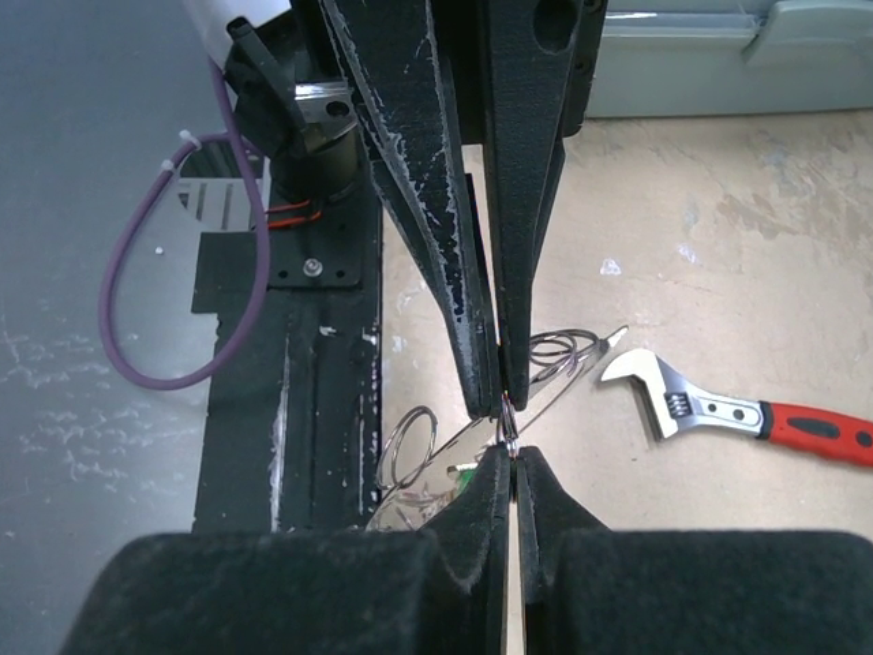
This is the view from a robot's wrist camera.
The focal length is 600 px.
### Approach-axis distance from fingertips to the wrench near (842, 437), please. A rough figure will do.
16 centimetres.

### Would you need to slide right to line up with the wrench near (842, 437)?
Yes.

